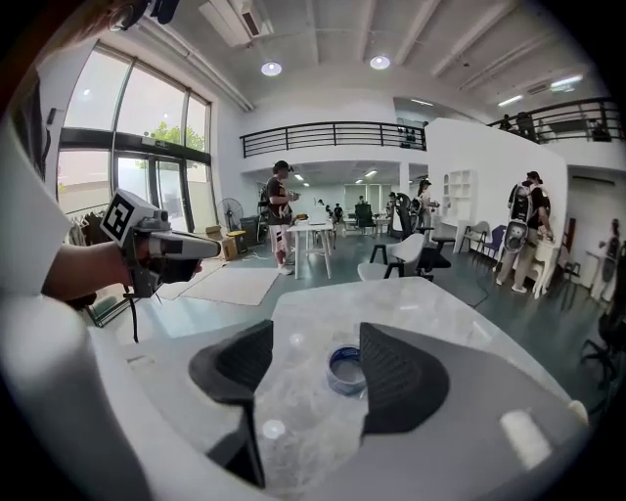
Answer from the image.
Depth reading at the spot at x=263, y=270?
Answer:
2.68 m.
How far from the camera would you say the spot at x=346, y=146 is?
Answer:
4.06 m.
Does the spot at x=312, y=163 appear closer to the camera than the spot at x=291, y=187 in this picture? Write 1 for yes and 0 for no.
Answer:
1
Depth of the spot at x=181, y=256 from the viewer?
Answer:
0.17 m.
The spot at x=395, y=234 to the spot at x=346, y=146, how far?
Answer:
3.19 m.
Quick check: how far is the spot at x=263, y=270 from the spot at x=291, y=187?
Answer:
6.22 m.
